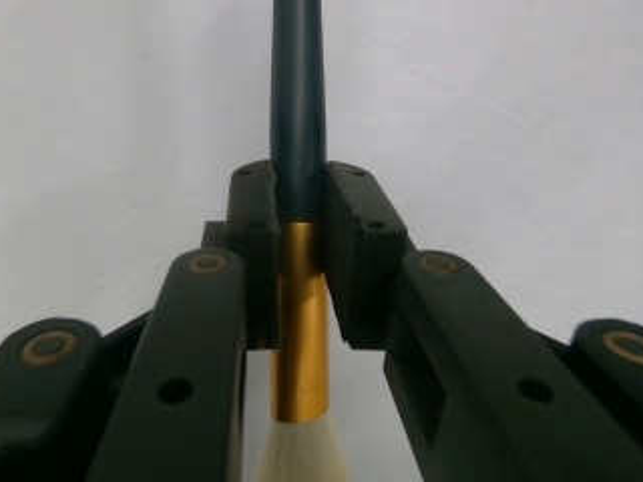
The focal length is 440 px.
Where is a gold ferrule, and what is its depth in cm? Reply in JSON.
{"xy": [298, 360], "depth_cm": 10.4}
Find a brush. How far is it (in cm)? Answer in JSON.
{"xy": [296, 151], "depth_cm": 10.5}
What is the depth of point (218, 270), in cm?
7.7
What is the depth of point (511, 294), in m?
0.16
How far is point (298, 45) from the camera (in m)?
0.10
